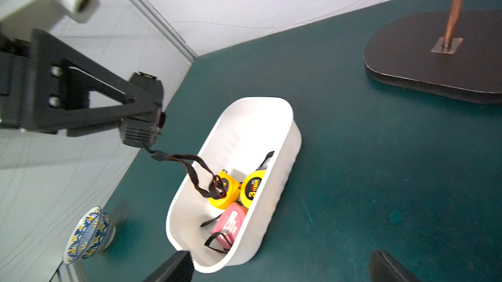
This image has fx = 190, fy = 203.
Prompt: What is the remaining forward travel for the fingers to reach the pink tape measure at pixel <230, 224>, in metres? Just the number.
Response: 0.152

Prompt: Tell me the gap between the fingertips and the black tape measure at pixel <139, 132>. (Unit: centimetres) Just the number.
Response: 16.2

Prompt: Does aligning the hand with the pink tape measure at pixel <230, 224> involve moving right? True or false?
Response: false

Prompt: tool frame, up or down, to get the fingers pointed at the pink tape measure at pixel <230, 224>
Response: down

